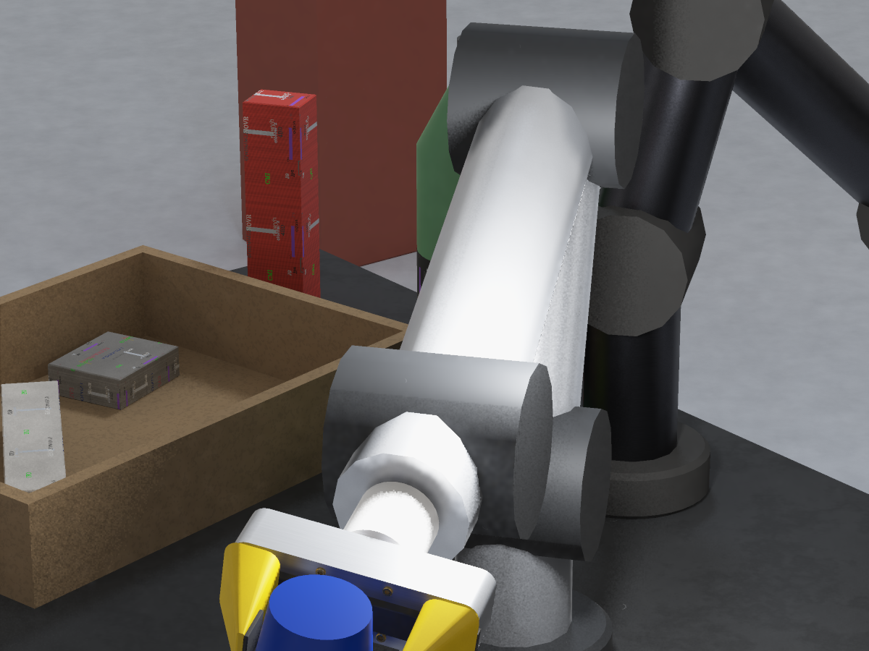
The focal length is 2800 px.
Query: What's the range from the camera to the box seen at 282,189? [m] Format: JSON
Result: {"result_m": 2.25}
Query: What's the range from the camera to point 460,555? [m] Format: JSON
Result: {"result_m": 1.70}
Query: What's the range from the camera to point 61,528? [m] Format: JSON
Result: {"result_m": 1.83}
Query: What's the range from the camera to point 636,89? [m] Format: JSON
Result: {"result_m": 1.70}
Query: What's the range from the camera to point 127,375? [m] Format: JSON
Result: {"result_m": 2.13}
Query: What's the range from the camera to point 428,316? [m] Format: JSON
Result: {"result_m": 1.51}
